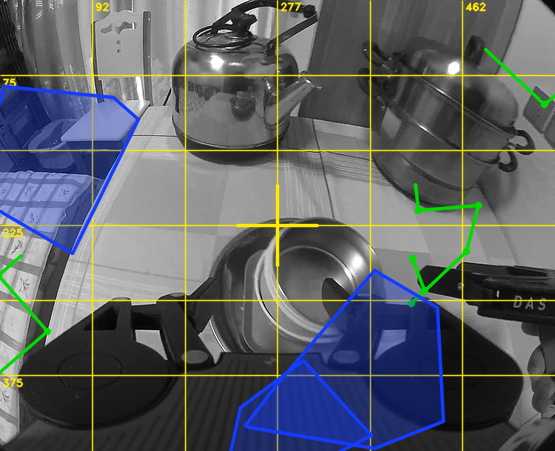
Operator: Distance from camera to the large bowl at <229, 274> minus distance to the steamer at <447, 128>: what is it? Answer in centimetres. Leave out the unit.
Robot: -4.4
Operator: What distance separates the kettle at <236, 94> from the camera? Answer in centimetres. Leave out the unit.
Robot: 35.4
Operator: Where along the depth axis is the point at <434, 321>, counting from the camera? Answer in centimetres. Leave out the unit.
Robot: 7.5
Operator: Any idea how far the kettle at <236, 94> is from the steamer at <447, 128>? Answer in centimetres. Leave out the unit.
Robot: 33.4
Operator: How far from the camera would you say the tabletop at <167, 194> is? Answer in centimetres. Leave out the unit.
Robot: 35.6
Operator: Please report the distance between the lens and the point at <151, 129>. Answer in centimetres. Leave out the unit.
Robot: 45.9
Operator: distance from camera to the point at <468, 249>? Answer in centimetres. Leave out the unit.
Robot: 37.8
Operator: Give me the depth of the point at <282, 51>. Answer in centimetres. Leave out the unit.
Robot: 34.4
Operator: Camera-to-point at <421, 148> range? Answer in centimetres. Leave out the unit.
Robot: 36.4
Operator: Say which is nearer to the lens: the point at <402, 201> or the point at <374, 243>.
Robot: point at <374, 243>
